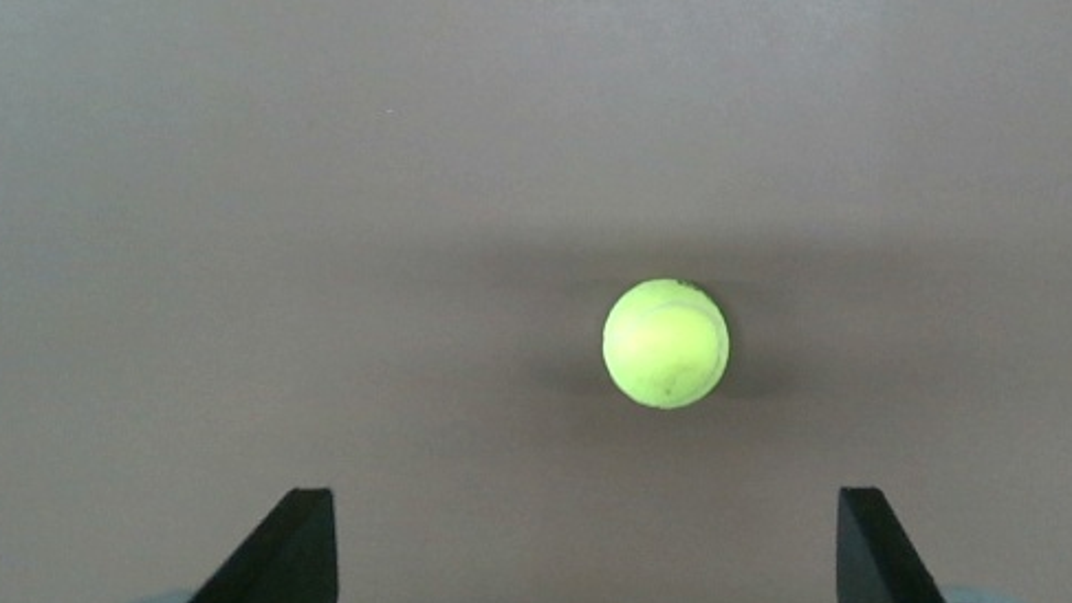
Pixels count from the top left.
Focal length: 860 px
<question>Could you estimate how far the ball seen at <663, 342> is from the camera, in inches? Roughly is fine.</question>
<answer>17</answer>
